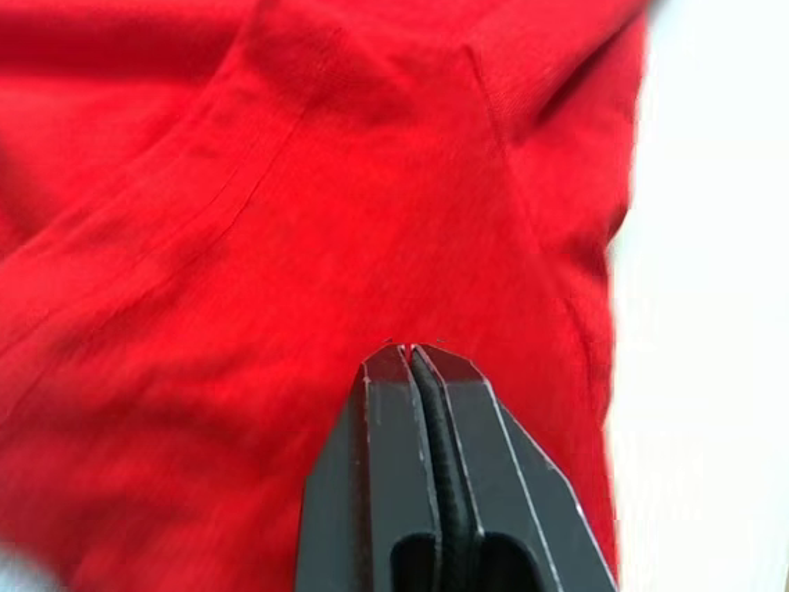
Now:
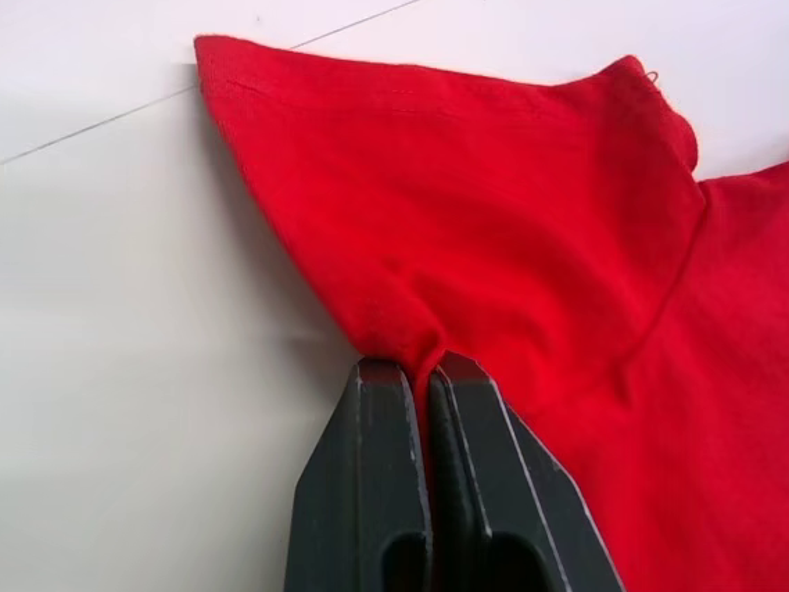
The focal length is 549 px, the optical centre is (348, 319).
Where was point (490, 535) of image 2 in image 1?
on the gripper
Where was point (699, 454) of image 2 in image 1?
out of view
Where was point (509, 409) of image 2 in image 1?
on the gripper
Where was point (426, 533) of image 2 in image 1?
on the gripper
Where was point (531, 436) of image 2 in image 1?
on the gripper
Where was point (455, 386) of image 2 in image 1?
on the gripper
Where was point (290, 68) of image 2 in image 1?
out of view
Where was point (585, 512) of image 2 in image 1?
on the gripper
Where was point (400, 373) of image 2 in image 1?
on the gripper
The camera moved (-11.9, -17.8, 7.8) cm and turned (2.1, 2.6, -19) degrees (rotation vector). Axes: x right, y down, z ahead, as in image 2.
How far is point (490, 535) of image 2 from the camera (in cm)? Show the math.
In image 1: it moves with the camera, so can't triangulate
Depth ≈ 5.6 cm
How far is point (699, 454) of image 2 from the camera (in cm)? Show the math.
In image 1: out of view, so can't triangulate
Depth ≈ 9.7 cm
